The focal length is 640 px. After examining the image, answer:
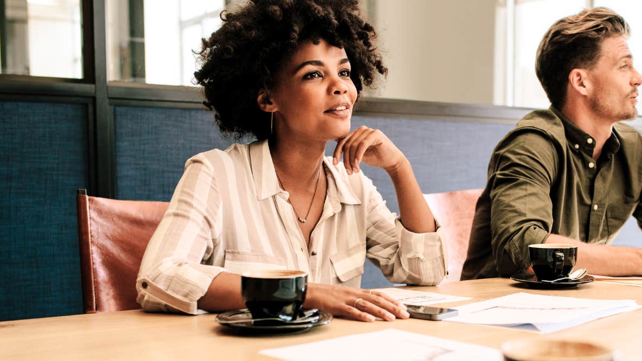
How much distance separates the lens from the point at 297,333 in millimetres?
877

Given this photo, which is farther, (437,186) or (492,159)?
(437,186)

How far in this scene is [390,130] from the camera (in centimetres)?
272

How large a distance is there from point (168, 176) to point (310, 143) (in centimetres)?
81

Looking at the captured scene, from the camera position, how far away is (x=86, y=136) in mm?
2027

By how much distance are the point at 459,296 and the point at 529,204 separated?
0.52 meters

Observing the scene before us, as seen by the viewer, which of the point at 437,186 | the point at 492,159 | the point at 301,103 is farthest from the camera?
the point at 437,186

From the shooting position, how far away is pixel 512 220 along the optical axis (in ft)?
5.26

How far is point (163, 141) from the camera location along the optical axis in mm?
2171

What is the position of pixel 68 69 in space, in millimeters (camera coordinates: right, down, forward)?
(-830, -363, 2104)

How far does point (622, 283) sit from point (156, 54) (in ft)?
5.59

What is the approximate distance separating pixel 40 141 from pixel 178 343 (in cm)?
133

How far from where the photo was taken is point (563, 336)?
34.0 inches

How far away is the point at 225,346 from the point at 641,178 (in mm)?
1676

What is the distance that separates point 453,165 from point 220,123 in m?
1.50

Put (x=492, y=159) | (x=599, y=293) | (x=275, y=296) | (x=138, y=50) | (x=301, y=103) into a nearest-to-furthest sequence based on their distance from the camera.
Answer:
1. (x=275, y=296)
2. (x=599, y=293)
3. (x=301, y=103)
4. (x=492, y=159)
5. (x=138, y=50)

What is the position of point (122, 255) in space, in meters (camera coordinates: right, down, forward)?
(-0.43, 0.16, 1.39)

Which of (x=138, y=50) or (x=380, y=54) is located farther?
(x=138, y=50)

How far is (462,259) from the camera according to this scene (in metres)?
1.90

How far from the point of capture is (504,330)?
35.7 inches

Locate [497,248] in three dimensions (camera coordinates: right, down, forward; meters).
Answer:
(0.44, 0.17, 1.62)

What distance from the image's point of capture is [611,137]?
2.02 metres

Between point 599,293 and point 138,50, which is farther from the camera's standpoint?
point 138,50
